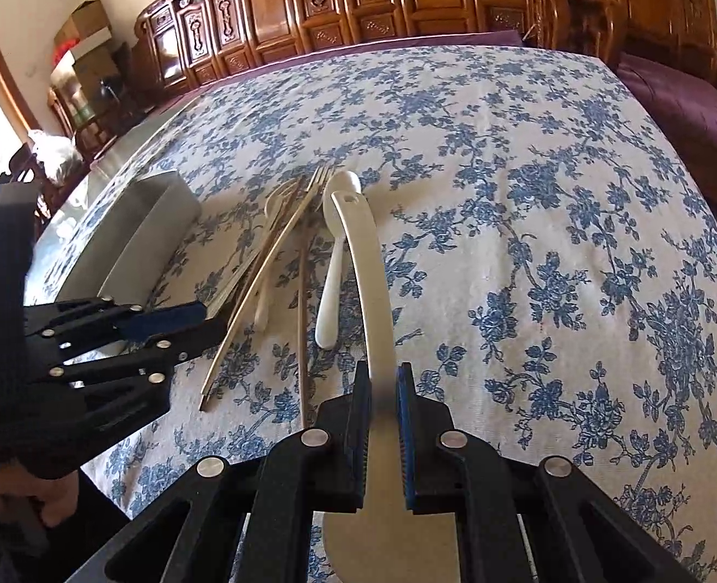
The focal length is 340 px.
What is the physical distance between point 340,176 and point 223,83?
1.43 metres

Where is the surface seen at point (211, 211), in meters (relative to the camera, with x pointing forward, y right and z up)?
(0.344, -0.166, 0.088)

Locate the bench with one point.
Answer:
[698, 109]

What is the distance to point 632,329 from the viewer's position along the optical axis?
6.20 inches

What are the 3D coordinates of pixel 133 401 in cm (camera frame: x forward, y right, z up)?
(11.0, -9.3, -4.5)

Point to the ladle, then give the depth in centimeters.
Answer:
[369,305], 11.8 centimeters

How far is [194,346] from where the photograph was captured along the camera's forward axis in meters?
0.17

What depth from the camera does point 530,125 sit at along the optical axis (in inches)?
11.75

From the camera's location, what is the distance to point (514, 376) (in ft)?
0.55

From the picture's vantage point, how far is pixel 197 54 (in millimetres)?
1262

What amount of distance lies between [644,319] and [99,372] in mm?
305

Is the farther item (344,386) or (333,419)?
(344,386)

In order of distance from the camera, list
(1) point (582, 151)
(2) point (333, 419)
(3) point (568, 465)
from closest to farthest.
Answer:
1. (3) point (568, 465)
2. (2) point (333, 419)
3. (1) point (582, 151)

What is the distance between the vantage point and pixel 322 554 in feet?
0.45

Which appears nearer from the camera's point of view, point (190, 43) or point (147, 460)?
point (147, 460)

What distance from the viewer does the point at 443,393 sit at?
0.17m

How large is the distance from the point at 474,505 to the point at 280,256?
0.24 metres

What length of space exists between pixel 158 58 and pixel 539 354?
2196mm

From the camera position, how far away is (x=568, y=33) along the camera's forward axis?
438 millimetres
